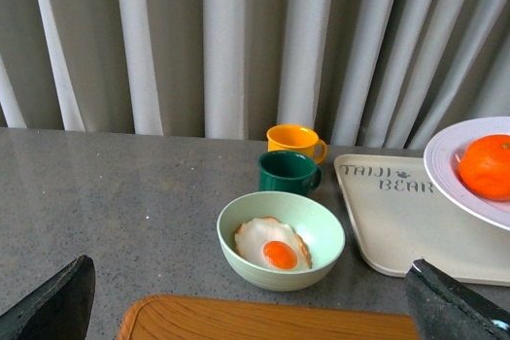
I need to line up with the round bright orange mandarin. How far sideways? (Unit: cm)
Best guess: 29.0cm to the right.

What is the remaining forward travel for the fingers to reach the round bright orange mandarin? (Unit: cm)
29.1cm along the approach axis.

